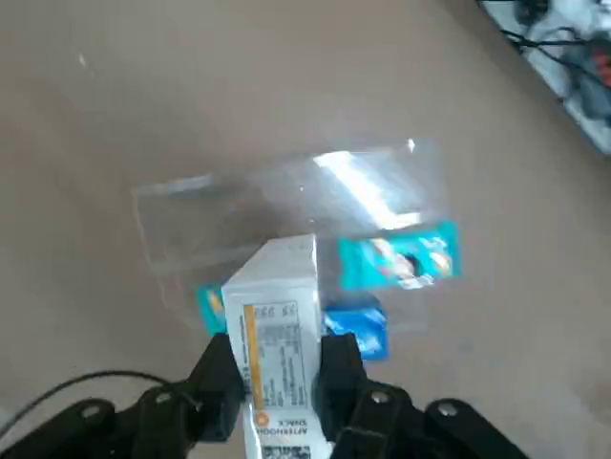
Can you tell if the point at (159, 190) is more than 30 inches away from the camera? Reply YES or NO.
Answer: NO.
depth of the point at (88, 263)
Answer: Maybe 20.1 inches.
how far away is the point at (201, 154) from the camera in this shot
Answer: 19.2 inches or so.
Range to the point at (332, 40)?
Answer: Roughly 18.4 inches from the viewpoint.
